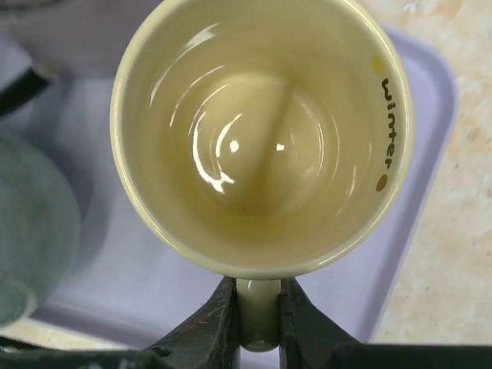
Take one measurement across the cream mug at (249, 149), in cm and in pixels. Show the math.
Actual size ≈ 8.1 cm
Opposite edges: (151, 228), (388, 39)
Size in pixels = sqrt((388 - 151)^2 + (228 - 39)^2) = 303 px
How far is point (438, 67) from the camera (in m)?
0.23
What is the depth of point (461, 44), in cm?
23.0
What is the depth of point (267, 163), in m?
0.14
